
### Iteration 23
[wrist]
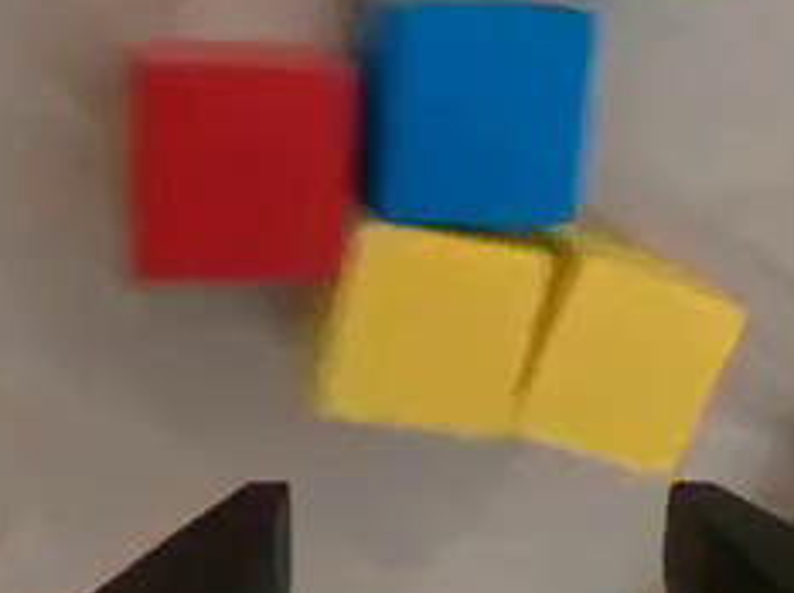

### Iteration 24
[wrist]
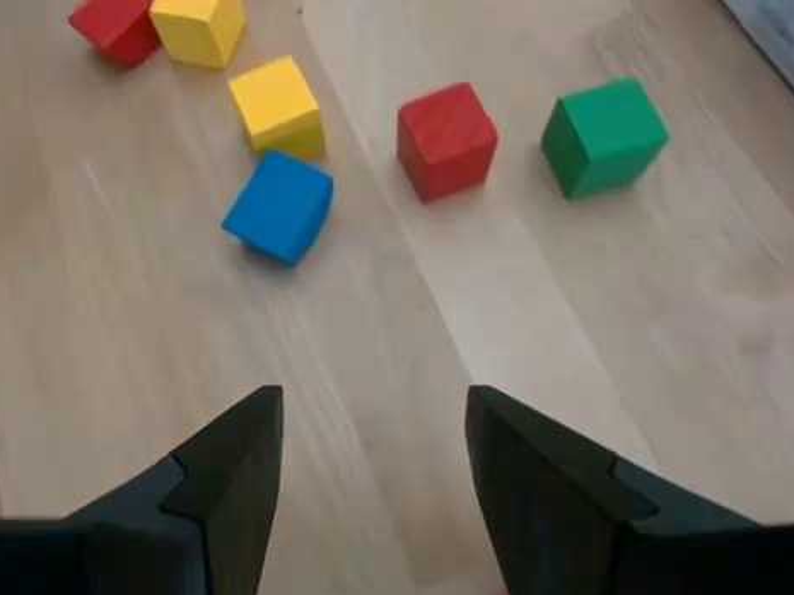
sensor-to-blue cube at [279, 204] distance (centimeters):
22
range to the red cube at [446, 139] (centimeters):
21
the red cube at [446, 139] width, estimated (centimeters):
4
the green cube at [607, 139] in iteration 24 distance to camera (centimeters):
20
